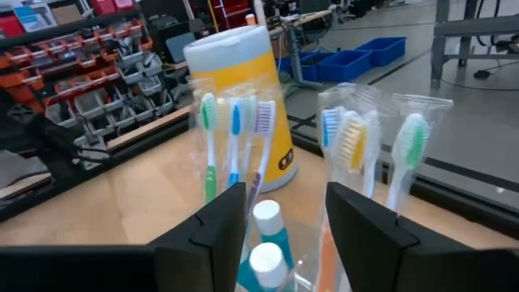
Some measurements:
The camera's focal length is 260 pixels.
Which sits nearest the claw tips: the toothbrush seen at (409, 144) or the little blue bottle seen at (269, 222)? The closer one is the toothbrush.
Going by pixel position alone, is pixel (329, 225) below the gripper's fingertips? Yes.
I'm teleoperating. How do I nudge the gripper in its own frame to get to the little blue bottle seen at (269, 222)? Move the gripper 0.4 cm left, 7.3 cm down and 7.7 cm forward.
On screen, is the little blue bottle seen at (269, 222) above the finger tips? No.
